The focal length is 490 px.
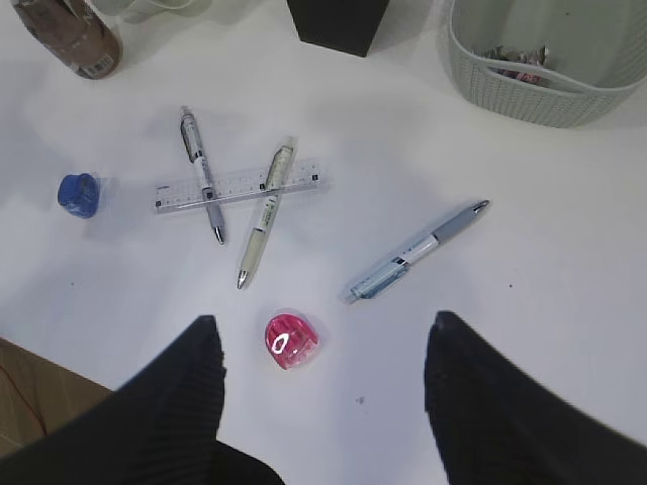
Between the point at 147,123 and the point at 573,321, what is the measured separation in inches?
16.94

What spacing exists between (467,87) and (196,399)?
0.39 m

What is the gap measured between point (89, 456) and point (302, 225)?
38.4 centimetres

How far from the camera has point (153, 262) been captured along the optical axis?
18.23 inches

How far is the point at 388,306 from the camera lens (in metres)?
0.42

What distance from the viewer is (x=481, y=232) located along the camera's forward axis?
41.9 cm

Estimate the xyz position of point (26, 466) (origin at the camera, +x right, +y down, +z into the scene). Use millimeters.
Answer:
(-38, 31, 63)

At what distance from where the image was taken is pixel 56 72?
0.54m

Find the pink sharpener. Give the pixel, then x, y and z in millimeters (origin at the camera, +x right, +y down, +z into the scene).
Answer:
[294,342], at (-25, 97, 404)

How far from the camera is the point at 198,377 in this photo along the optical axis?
98 millimetres

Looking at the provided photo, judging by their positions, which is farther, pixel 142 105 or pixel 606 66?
pixel 142 105

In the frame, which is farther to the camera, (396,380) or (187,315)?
(187,315)

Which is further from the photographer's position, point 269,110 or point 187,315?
point 269,110

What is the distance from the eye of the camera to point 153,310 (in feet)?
1.48

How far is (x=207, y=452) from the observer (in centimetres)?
10.6

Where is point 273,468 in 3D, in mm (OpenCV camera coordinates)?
(-41, 196, 398)

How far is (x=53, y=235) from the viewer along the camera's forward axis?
0.49m

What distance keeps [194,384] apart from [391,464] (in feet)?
1.10
